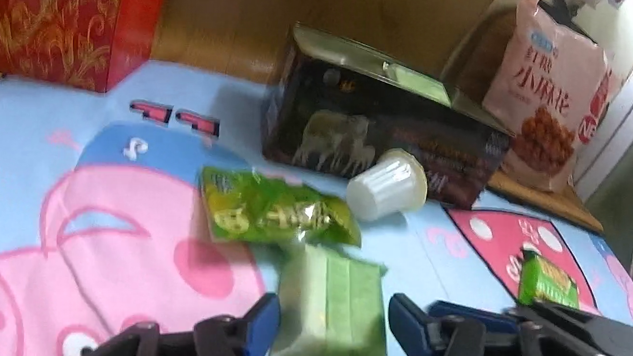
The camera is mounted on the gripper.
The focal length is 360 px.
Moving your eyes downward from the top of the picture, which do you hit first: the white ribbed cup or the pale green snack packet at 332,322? The white ribbed cup
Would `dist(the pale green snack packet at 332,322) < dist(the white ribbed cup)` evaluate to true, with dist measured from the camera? Yes
